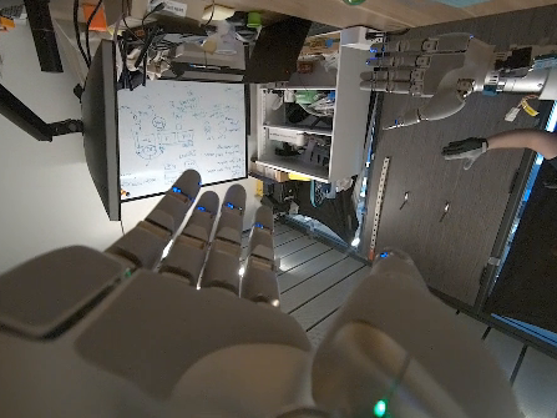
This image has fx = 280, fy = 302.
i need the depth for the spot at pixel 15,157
5.8 ft

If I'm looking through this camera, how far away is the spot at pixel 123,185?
6.5 ft

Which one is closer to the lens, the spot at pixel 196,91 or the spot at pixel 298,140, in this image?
the spot at pixel 196,91

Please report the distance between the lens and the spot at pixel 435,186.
6.9 ft

